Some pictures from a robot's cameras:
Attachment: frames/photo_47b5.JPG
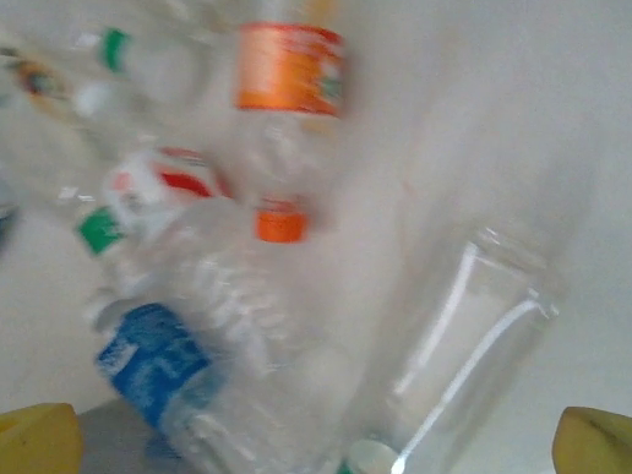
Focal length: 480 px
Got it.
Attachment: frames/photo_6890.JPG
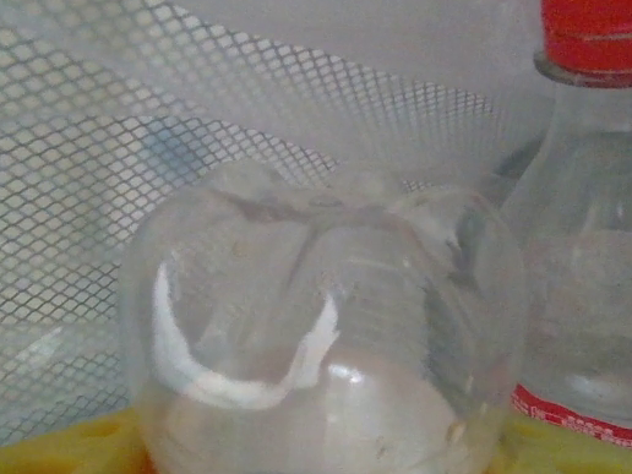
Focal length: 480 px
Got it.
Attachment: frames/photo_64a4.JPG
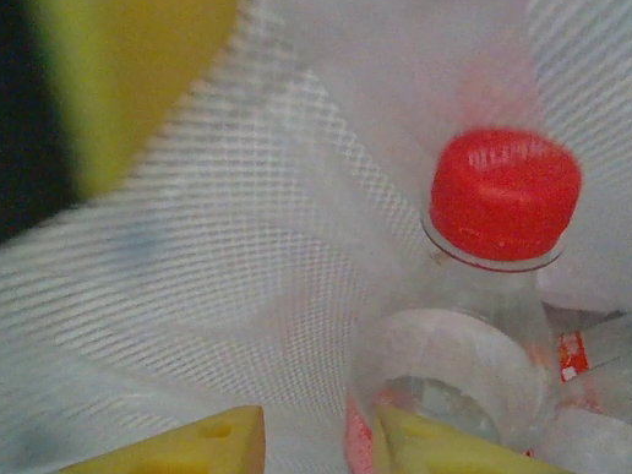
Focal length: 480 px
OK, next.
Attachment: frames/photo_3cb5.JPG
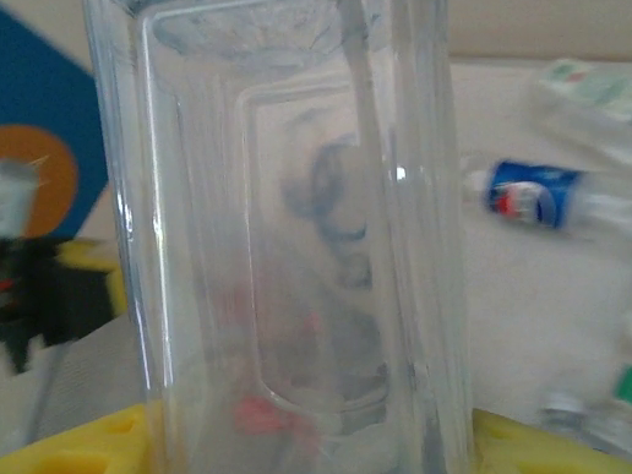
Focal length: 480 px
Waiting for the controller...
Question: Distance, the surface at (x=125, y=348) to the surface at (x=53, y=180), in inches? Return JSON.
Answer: {"answer_in": 11.4}

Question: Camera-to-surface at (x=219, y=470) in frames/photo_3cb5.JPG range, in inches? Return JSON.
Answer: {"answer_in": 2.8}

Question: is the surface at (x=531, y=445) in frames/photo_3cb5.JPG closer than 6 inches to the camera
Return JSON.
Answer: {"answer": true}

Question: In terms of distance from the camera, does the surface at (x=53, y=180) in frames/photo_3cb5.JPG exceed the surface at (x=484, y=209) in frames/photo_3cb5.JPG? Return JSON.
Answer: {"answer": true}

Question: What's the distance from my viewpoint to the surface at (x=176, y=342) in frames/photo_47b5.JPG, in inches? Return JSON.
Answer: {"answer_in": 12.2}

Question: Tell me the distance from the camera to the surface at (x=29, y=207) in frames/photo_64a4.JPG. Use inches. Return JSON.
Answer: {"answer_in": 2.4}

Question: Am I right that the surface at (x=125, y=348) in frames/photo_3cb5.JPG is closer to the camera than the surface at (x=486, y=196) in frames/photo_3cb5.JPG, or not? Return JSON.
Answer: {"answer": false}

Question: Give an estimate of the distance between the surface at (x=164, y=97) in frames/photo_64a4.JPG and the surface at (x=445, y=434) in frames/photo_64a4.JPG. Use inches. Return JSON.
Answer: {"answer_in": 2.6}

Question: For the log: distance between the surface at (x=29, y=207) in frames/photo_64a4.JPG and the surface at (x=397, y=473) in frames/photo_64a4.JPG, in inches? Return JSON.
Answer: {"answer_in": 2.5}

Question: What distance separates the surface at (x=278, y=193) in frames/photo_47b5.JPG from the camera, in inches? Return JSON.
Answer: {"answer_in": 10.7}

